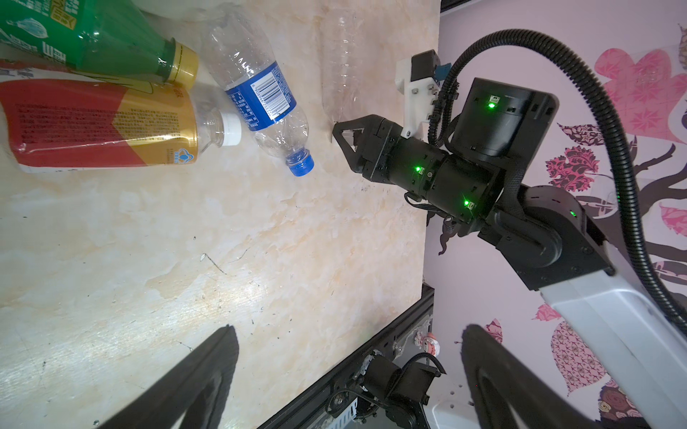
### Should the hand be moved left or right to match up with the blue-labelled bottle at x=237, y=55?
left

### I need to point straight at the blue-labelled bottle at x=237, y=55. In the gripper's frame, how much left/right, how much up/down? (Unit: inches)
left by 3.7 in, then up by 4.0 in

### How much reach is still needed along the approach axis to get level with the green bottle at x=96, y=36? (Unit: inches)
4.4 in

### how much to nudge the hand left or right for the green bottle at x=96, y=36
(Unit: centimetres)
left by 14.9 cm

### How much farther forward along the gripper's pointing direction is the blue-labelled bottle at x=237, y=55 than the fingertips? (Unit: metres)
0.182 m

